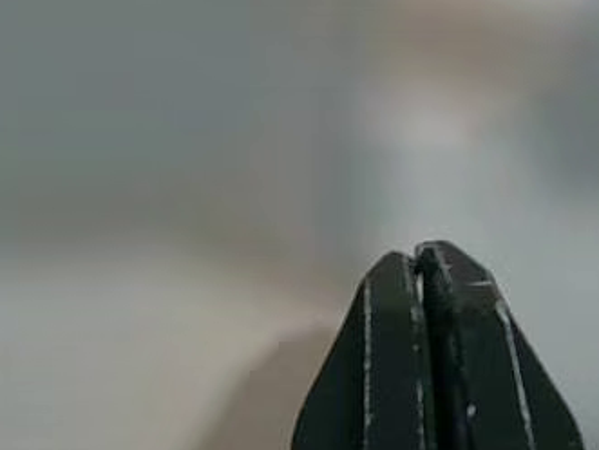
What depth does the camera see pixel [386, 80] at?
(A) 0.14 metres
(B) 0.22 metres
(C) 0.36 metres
A
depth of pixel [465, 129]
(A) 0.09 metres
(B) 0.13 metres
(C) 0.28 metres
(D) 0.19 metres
B
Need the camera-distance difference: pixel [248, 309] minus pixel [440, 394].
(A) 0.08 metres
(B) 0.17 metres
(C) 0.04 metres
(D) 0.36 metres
C
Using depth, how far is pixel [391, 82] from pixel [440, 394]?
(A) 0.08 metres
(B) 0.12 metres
A
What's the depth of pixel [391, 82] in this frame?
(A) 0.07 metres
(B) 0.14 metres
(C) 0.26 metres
B
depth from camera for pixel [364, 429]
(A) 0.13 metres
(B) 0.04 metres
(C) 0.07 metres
C
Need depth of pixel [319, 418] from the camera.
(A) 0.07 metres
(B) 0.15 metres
A
